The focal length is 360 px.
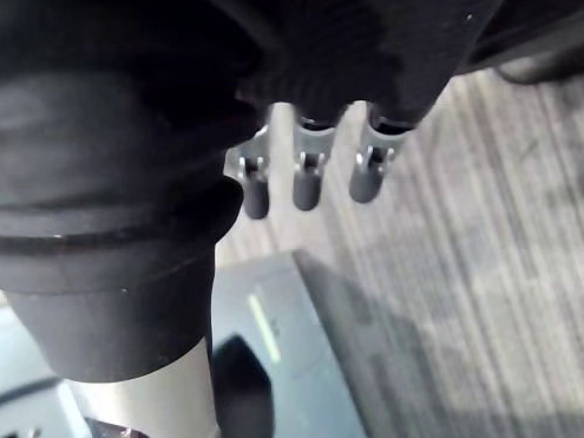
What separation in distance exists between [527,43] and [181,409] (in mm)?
122

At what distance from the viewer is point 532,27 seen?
89 mm

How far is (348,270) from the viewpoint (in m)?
0.624

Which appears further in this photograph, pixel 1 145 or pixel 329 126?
pixel 329 126

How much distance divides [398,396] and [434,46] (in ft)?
2.155

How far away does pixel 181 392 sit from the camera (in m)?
0.070

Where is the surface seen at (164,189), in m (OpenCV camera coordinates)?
(-0.018, -0.004, 0.051)

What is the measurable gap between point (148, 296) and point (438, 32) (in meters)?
0.072

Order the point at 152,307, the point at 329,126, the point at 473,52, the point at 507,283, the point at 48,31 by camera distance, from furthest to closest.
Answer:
the point at 507,283, the point at 329,126, the point at 473,52, the point at 152,307, the point at 48,31

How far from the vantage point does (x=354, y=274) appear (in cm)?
62.0

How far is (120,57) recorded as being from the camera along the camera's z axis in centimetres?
3.9

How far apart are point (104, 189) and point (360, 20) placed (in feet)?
0.170

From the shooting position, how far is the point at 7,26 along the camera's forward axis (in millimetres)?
33

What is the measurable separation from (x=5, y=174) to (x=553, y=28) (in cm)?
11.8

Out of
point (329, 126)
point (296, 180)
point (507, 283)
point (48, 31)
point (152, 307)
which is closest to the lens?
point (48, 31)

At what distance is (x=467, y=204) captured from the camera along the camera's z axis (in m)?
0.534

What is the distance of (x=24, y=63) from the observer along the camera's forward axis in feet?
0.116

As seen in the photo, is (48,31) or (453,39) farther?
(453,39)

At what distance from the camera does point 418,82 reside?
0.281 ft

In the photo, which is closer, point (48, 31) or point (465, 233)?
point (48, 31)

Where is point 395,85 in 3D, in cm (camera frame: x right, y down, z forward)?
(2.4, -3.1, 8.6)

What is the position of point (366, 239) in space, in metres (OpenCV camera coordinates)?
(0.127, 0.035, 0.608)

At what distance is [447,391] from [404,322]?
135 mm
